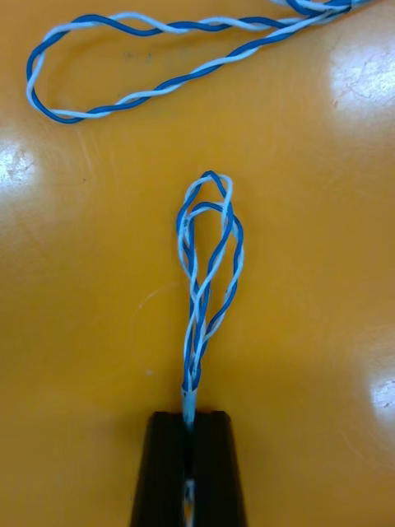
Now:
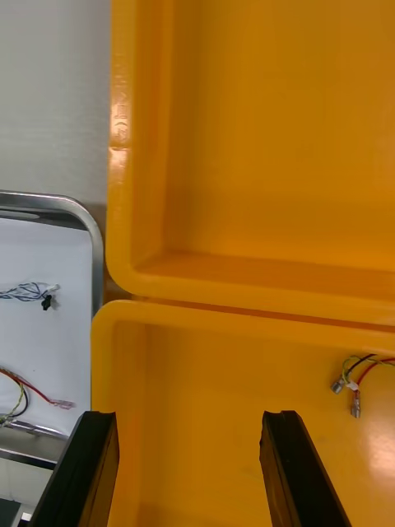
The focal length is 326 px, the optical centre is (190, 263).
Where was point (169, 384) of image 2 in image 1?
out of view
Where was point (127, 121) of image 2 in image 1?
out of view
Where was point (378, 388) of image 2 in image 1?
out of view
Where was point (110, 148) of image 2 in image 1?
out of view
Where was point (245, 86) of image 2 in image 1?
out of view
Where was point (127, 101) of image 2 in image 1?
out of view
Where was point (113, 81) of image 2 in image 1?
out of view
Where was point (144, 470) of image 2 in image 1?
out of view
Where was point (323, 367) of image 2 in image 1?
out of view
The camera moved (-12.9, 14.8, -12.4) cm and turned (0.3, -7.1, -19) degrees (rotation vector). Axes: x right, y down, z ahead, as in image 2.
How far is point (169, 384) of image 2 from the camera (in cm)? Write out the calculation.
Match in image 1: out of view, so can't triangulate
Depth: about 29.6 cm
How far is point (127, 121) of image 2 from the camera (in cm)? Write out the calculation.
Match in image 1: out of view, so can't triangulate
Depth: about 19.0 cm
